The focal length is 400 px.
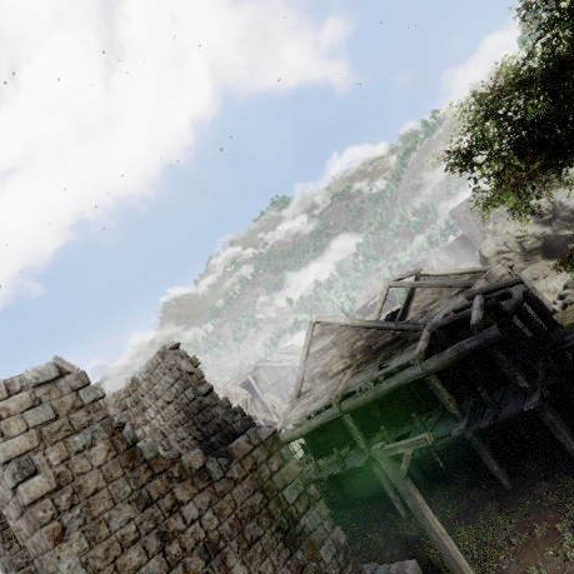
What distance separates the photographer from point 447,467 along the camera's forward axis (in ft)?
56.7

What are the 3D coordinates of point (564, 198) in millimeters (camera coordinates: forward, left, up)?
(31997, -19918, 6106)

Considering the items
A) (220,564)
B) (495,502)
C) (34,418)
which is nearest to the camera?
(34,418)

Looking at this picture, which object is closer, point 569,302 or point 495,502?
point 495,502

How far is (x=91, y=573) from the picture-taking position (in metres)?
6.45

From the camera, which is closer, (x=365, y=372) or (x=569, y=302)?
(x=365, y=372)

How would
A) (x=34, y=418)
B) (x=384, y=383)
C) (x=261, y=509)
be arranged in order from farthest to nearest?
(x=384, y=383), (x=261, y=509), (x=34, y=418)

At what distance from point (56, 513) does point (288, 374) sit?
40.7 m

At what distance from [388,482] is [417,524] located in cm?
180

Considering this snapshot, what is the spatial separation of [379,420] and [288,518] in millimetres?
9618

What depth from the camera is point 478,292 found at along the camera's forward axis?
20.0m

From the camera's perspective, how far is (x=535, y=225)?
3508 centimetres

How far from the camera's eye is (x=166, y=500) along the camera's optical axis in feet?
26.2

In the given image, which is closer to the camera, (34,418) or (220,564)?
(34,418)

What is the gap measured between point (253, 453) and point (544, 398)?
9.11 m

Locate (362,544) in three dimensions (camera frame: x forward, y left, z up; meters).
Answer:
(16.24, -3.09, -10.89)

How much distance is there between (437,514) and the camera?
48.3ft

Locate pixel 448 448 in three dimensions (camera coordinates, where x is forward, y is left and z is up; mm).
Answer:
(17145, -6735, -6961)

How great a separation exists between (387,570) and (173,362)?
31.1 feet

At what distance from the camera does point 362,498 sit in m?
19.9

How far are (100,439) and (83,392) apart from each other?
1.10 meters

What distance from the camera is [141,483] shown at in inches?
310

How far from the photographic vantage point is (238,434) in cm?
1126
